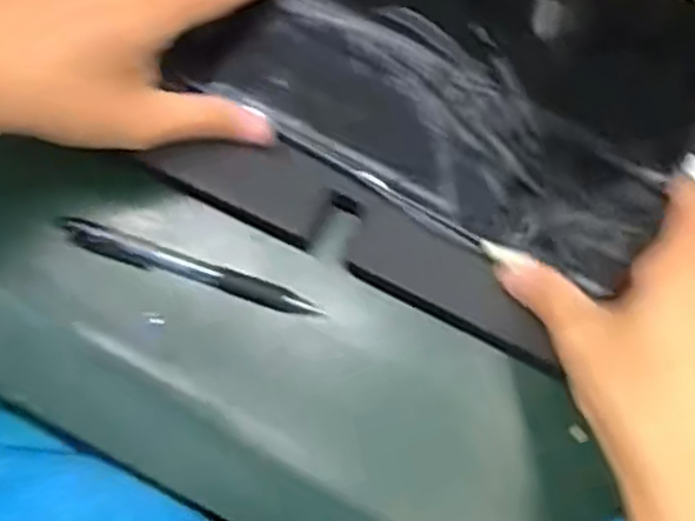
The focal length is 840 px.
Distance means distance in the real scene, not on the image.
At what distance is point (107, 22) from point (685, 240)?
0.865 feet

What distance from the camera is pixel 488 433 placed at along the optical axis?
59.1cm

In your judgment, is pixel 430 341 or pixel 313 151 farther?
pixel 430 341

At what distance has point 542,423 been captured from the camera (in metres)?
0.576

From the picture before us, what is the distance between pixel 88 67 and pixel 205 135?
0.060 metres

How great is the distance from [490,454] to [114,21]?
0.384m

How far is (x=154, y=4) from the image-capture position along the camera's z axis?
38.3cm

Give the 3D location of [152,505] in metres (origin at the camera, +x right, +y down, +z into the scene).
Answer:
(-0.111, 0.140, 0.484)

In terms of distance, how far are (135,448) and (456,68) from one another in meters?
0.246

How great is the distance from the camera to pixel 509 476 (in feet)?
1.913

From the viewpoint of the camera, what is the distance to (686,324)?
318 mm

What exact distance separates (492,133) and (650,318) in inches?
5.61

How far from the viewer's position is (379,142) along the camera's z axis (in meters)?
0.437

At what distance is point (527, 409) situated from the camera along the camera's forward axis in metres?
0.579

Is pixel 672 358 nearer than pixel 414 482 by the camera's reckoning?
Yes

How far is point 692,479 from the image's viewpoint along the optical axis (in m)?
0.295

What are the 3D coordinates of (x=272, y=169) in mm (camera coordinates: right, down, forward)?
(-37, -45, 417)

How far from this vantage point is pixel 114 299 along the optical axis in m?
0.440

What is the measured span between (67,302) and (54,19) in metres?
0.141

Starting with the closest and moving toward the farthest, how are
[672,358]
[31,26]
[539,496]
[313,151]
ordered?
[672,358], [31,26], [313,151], [539,496]

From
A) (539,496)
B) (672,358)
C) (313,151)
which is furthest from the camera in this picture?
(539,496)

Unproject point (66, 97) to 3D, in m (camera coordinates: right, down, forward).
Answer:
(-0.123, -0.072, 0.380)

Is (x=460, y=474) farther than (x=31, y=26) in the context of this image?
Yes
